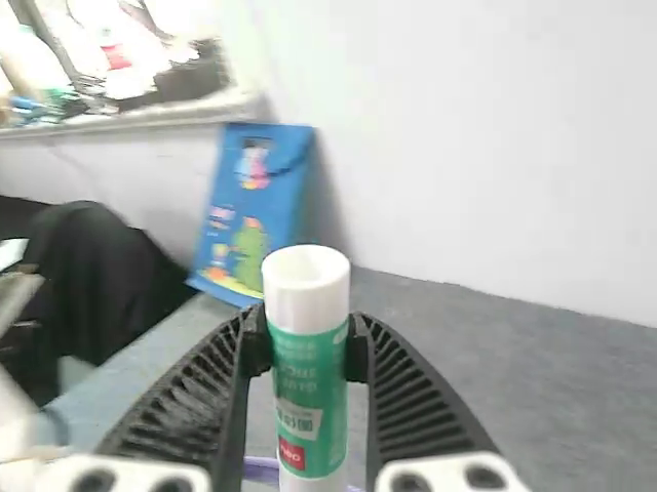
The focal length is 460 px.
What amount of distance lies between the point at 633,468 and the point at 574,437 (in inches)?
1.85

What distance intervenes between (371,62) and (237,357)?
0.47 m

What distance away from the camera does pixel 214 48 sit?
25.71 inches

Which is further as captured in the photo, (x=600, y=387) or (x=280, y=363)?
(x=600, y=387)

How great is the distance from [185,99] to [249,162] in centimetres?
17.5

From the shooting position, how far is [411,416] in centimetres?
9.2

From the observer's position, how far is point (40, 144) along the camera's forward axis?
3.816ft

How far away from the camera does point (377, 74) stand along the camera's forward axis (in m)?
0.52

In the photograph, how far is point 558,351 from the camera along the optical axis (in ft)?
1.53

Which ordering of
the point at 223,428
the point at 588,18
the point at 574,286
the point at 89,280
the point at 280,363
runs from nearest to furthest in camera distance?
the point at 223,428
the point at 280,363
the point at 588,18
the point at 574,286
the point at 89,280

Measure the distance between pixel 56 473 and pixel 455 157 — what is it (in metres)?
0.49

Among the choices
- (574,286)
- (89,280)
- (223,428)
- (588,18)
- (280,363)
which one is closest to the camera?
(223,428)

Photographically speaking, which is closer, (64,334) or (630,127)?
(630,127)

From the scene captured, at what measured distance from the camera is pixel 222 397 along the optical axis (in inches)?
3.79

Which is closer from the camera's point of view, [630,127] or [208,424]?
[208,424]

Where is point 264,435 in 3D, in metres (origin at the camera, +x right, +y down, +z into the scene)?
(-0.063, 0.206, 0.496)

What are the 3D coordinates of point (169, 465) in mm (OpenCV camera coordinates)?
(-25, 36, 75)

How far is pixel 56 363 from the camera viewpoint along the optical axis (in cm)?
92.1

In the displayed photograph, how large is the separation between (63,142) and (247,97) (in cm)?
67.5

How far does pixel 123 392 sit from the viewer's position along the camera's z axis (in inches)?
25.00

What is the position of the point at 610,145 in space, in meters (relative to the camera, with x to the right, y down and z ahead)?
(0.252, -0.085, 0.411)

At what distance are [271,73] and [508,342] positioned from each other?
1.435ft

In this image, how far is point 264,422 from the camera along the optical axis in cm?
51.1
